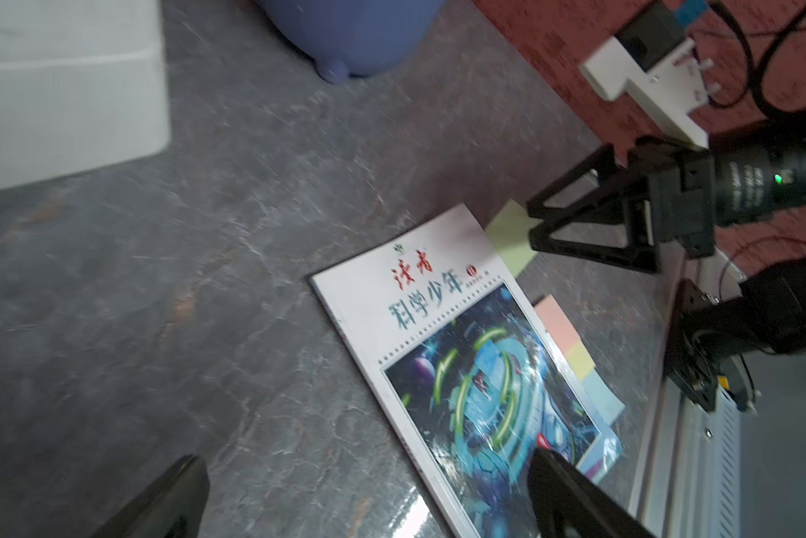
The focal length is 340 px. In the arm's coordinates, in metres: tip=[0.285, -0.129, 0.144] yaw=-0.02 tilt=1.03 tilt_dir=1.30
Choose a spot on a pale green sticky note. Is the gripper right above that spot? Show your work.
Pale green sticky note: pixel (508, 239)
Spot straight below the gripper: (282, 473)
Error right in the picture ≈ 0.231 m
Error up in the picture ≈ 0.223 m
Picture right, in the arm's axes = (cos(yaw), sin(yaw)) = (cos(-0.02), sin(-0.02)) = (1.000, -0.020)
Picture up, in the arm's axes = (-sin(yaw), cos(yaw)) = (0.020, 1.000)
Move = error right · picture right + error up · picture up = 0.231 · (1.000, -0.020) + 0.223 · (0.020, 1.000) = (0.235, 0.218) m
New position = tip + move = (0.285, -0.129) + (0.235, 0.218) = (0.520, 0.089) m
Length of the move = √(0.235² + 0.218²) = 0.321 m
Lined up (within 0.02 m)? 0.321 ≥ 0.02, so no
